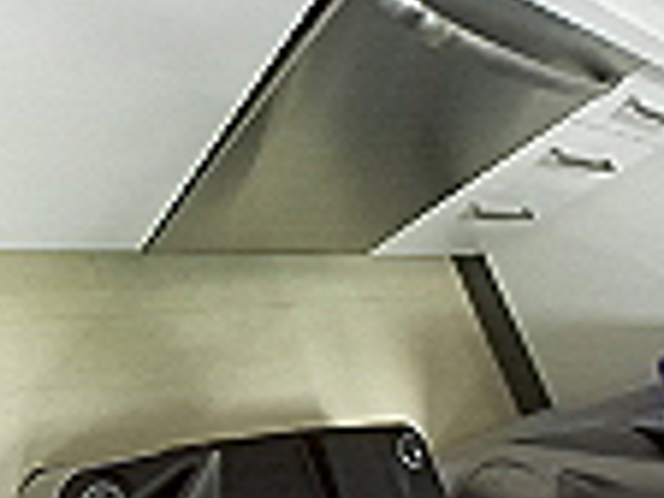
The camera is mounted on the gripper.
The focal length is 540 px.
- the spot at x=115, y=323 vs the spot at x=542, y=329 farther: the spot at x=542, y=329
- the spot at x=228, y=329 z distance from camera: 118.6 cm
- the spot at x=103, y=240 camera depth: 95.9 cm
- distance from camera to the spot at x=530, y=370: 160.9 cm
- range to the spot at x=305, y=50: 66.0 cm
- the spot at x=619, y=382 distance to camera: 143.4 cm
